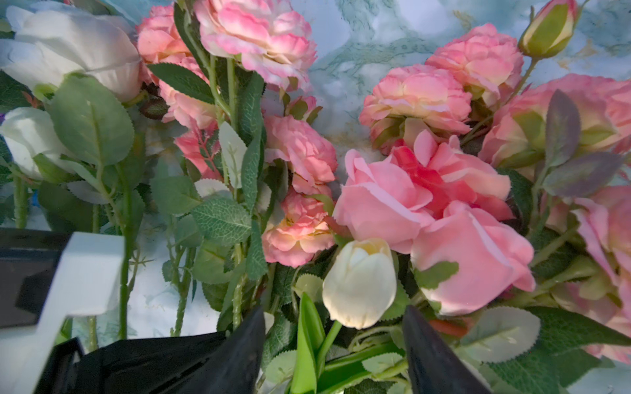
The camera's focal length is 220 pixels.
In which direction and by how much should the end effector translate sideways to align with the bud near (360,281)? 1.5 cm right, approximately.
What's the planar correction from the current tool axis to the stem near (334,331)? It's 0.3 cm right and 4.0 cm down in the gripper's frame.
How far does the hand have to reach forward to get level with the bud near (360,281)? 1.3 cm along the approach axis.
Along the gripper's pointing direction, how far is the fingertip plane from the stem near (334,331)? Estimated 2.0 cm.
